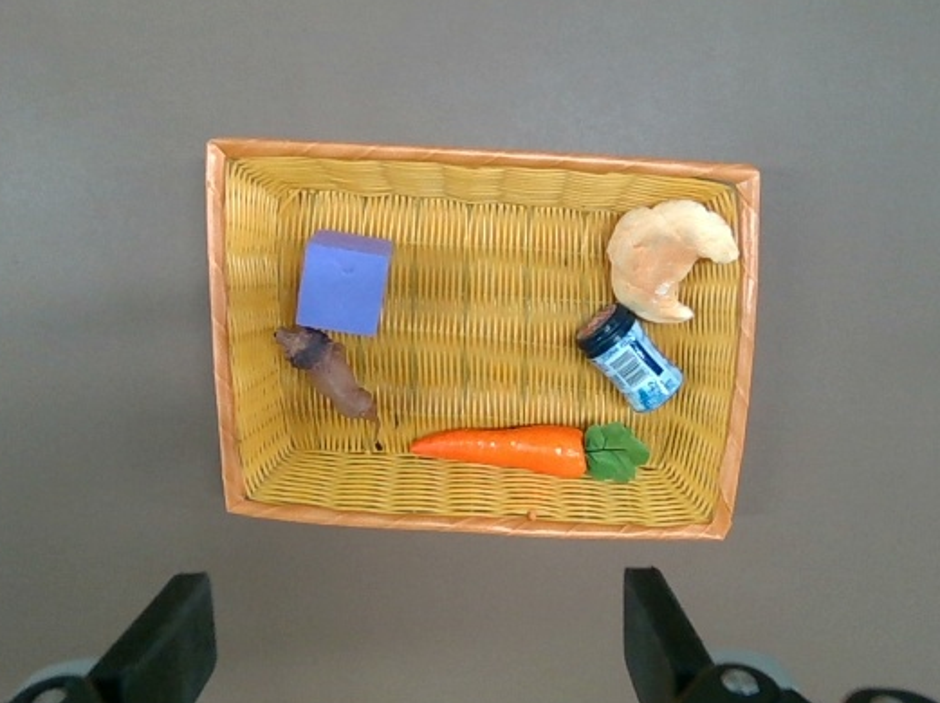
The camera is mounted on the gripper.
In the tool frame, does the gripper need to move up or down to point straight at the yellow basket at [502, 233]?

up

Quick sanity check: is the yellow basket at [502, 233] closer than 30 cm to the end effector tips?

no

